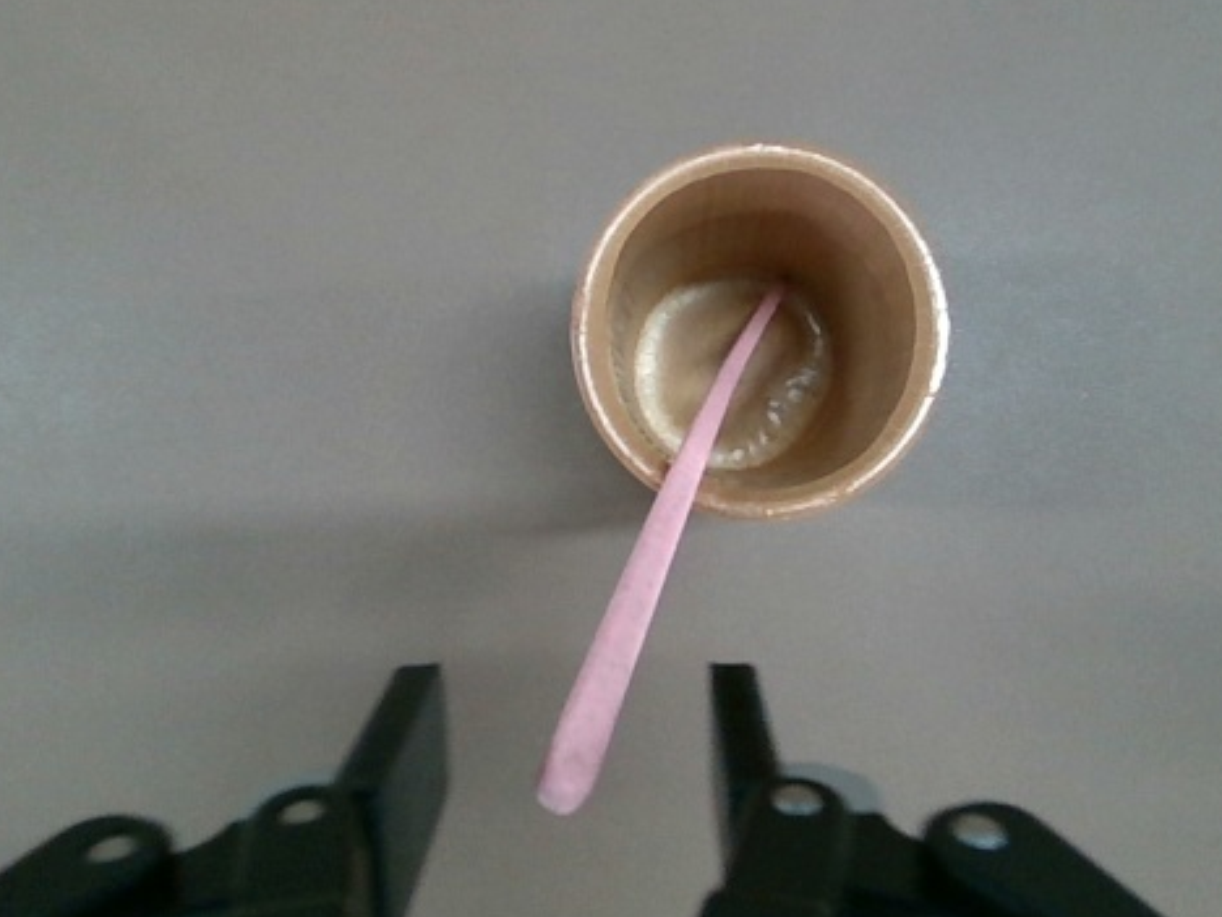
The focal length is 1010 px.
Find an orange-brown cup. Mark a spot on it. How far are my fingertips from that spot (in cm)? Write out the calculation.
Where the fingertips would meet: at (574, 717), depth ≈ 16.4 cm
Orange-brown cup: at (925, 372), depth ≈ 20.2 cm
Ahead = object depth - fingertip depth = 20.2 - 16.4 = 3.8 cm
Right of the fingertips ≈ 6.8 cm
Down from the fingertips ≈ -5.5 cm
Straight-line distance = √(ahead² + right² + down²) = √(3.8² + 6.8² + (-5.5)²) = 9.5 cm
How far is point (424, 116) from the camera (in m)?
0.342
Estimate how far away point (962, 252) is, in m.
0.327
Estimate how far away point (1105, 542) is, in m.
0.317
